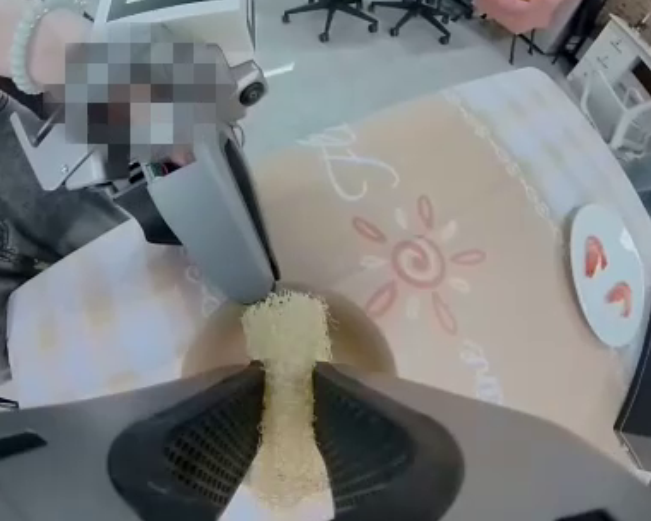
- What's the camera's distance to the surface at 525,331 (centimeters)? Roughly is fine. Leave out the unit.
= 20
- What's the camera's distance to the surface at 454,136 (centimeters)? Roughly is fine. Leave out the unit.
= 24
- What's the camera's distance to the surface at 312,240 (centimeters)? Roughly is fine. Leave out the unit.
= 20
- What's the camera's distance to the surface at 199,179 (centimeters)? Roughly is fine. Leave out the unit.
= 10
